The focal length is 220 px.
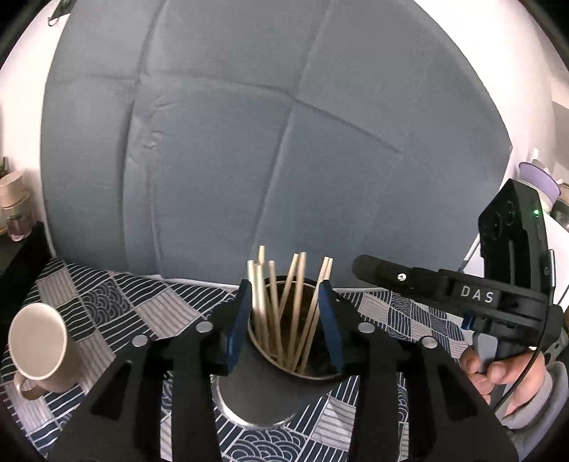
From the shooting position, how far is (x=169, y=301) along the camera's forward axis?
0.972 ft

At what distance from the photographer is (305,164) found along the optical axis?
28.3cm

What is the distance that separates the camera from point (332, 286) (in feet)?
1.47

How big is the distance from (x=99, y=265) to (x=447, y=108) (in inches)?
27.59

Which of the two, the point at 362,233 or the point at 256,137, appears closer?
the point at 256,137

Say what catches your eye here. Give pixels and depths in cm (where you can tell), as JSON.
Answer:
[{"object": "beige mug", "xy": [39, 345]}, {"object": "cloth", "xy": [107, 302], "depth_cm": 23.7}, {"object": "dark metal cup", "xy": [260, 398]}, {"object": "grey padded panel", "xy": [285, 142], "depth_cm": 26.1}]

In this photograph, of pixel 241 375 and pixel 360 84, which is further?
pixel 360 84

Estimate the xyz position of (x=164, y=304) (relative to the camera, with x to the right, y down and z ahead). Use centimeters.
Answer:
(-18.3, 11.3, 28.8)

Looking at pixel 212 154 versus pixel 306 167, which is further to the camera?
pixel 306 167

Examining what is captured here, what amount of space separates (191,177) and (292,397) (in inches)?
10.18

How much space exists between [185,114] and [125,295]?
0.906 feet

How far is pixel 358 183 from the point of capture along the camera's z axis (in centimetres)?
32.1

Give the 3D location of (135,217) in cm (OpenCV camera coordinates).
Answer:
(-21.0, -2.0, 26.0)

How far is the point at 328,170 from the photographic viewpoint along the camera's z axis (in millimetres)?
297

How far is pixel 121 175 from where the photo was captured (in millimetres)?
224

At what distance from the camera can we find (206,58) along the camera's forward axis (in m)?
0.18

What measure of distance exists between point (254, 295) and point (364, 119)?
27.1 centimetres

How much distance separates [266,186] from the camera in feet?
0.94
